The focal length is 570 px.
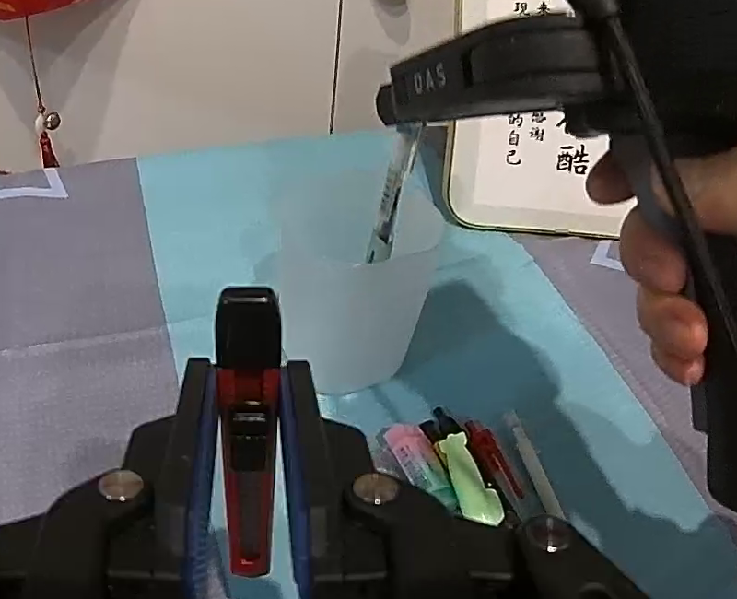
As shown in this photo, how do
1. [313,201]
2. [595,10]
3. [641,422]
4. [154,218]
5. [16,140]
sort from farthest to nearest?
[16,140] > [154,218] > [641,422] > [313,201] > [595,10]

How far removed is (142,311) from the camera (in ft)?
1.021

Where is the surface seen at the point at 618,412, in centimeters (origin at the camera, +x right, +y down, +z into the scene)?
(15.1, 6.9, 31.1)

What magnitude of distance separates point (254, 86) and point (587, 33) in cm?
58.7

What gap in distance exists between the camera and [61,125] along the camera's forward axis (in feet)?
1.867

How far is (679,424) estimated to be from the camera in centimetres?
30.8

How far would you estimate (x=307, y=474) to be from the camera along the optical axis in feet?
0.287

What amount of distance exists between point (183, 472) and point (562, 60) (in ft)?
0.356

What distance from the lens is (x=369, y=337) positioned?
0.877ft

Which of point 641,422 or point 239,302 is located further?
point 641,422

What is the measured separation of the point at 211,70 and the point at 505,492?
1.798 ft

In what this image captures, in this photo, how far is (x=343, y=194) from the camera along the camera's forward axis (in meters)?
0.267

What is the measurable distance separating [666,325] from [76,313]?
0.298 meters

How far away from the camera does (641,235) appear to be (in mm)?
145

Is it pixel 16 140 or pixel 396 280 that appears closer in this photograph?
pixel 396 280

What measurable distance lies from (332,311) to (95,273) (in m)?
0.172

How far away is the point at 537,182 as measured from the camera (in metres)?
0.403

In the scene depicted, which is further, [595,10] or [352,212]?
[352,212]

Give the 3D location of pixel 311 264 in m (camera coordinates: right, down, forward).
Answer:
(-0.024, -0.015, 0.240)

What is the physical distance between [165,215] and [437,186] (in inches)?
8.37

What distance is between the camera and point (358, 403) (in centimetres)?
29.3

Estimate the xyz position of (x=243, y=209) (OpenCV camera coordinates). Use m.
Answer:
(-0.089, -0.064, 0.393)

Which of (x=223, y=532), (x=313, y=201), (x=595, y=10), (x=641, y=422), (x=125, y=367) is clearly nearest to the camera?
(x=595, y=10)
